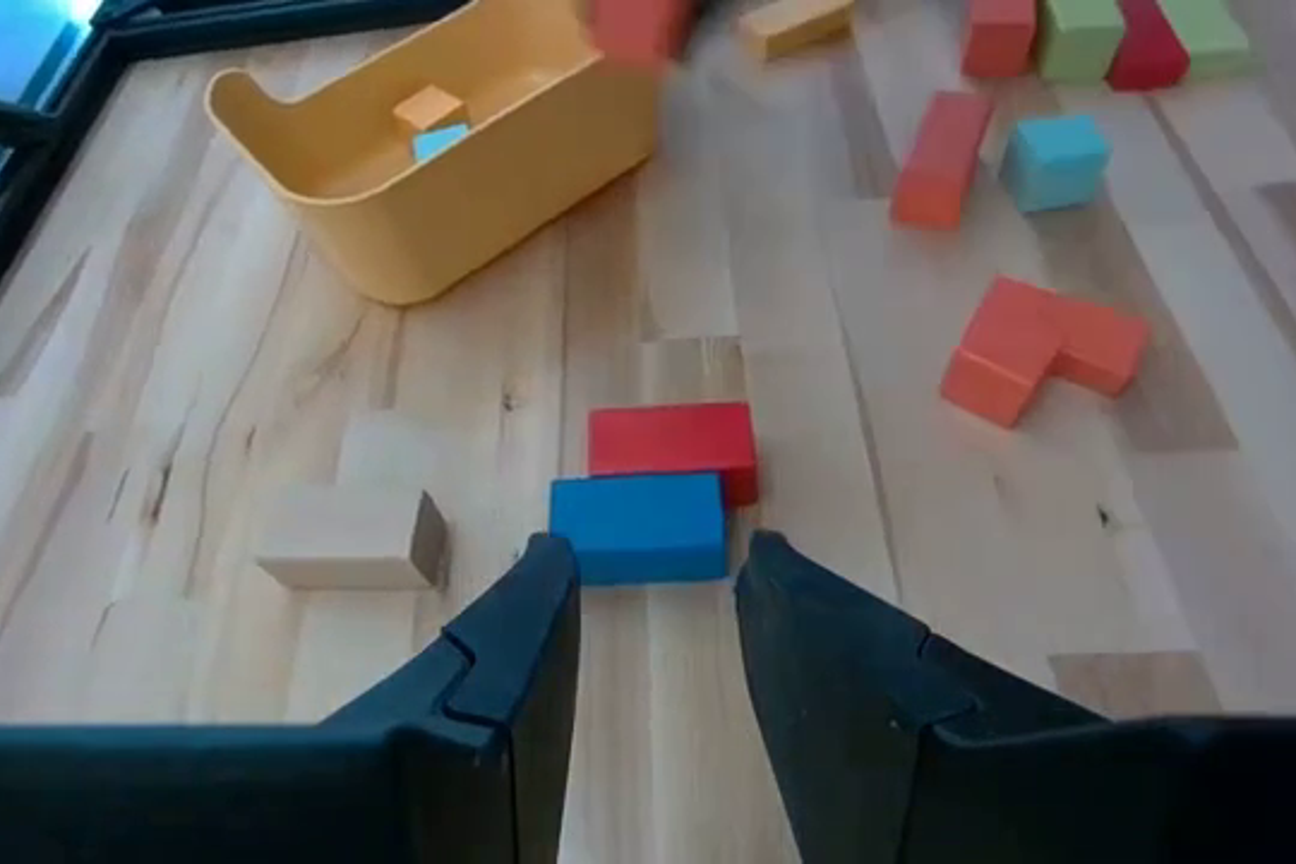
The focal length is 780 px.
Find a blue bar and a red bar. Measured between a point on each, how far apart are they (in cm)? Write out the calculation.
Blue bar: pixel (634, 526), depth ≈ 26.6 cm
Red bar: pixel (675, 442), depth ≈ 28.2 cm
Gap across the image ≈ 3.3 cm
Depth gap = 28.2 - 26.6 = 1.6 cm
Straight-line distance = sqrt(gap across the image^2 + depth gap^2) = sqrt(3.3^2 + 1.6^2) = 3.7 cm
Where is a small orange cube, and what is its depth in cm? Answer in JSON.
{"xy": [430, 109], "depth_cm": 41.0}
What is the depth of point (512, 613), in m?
0.079
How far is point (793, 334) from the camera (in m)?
0.337
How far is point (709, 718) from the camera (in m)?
0.256
